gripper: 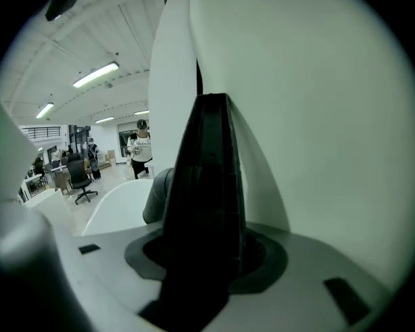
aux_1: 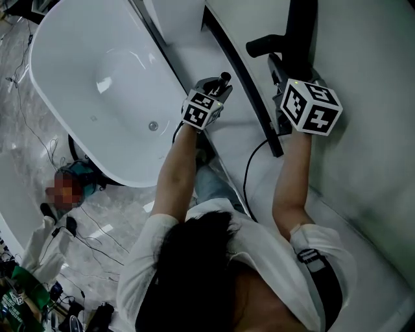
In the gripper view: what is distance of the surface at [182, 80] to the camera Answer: 1.1 feet
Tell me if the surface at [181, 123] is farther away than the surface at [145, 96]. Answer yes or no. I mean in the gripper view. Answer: no
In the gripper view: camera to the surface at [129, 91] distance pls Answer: 7.9 feet
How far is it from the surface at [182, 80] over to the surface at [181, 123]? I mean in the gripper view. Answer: 0.6 feet
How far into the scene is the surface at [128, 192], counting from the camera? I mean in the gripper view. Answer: 3.0 feet
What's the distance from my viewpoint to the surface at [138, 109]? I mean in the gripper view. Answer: 12.0 feet
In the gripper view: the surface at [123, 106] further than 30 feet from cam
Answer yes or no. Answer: no
